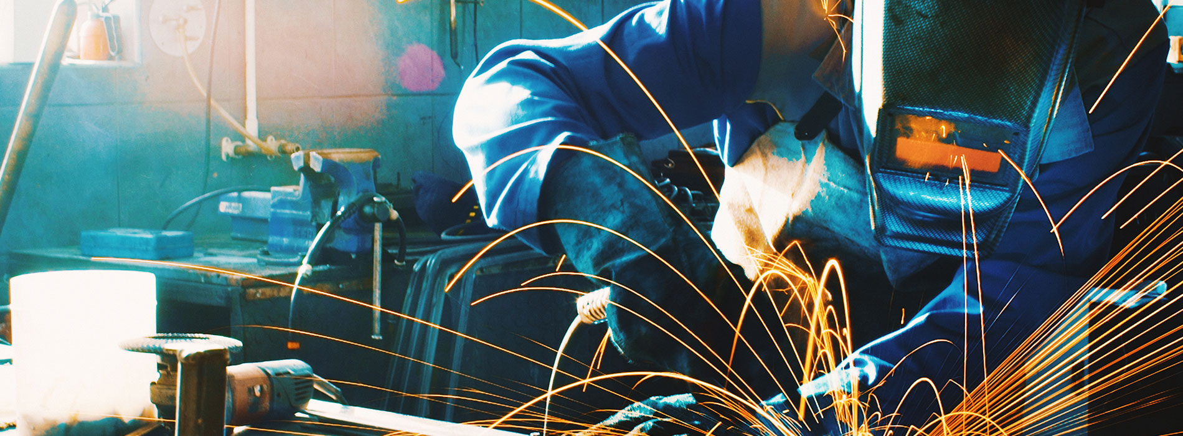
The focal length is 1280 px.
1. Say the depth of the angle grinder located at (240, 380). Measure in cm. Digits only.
156.3
